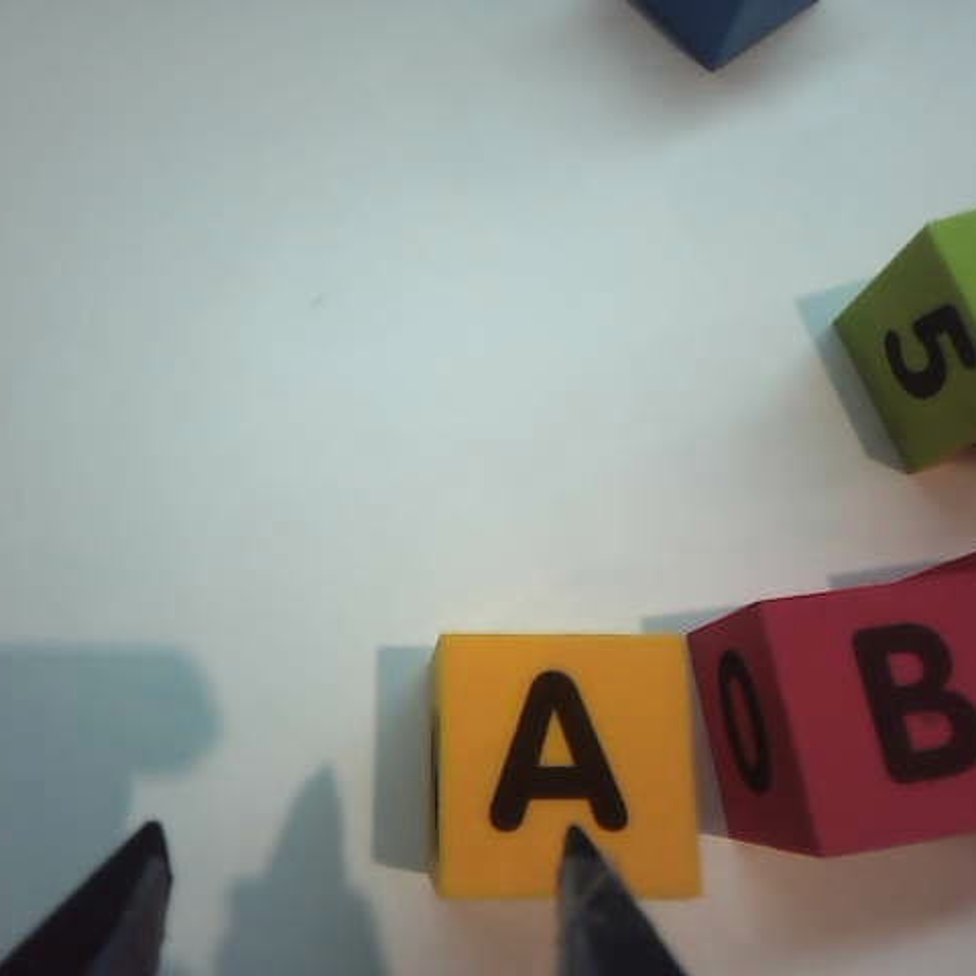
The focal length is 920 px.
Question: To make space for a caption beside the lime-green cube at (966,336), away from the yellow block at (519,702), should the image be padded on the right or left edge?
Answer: right

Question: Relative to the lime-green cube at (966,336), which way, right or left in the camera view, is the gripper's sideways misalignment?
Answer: left

